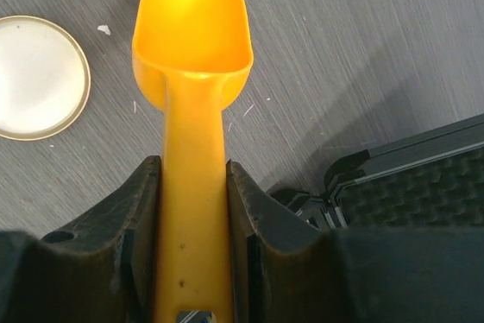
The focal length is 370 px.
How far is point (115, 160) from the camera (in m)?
0.305
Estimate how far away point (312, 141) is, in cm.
40.9
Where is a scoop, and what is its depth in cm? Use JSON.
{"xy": [193, 238], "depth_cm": 11.4}
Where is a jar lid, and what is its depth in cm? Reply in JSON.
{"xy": [21, 72], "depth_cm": 26.0}
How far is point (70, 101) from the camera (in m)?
0.278
